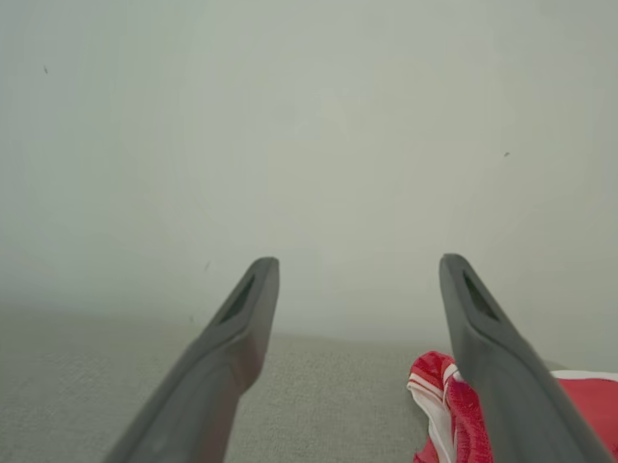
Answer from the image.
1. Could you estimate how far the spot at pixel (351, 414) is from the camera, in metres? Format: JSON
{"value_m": 0.310}
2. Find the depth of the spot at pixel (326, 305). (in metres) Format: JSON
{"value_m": 0.581}
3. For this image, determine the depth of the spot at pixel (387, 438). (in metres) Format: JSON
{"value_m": 0.287}
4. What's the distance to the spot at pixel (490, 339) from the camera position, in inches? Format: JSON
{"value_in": 3.0}
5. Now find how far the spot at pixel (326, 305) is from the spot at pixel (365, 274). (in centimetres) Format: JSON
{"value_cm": 7.4}
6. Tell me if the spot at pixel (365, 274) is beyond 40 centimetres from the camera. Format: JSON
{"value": true}
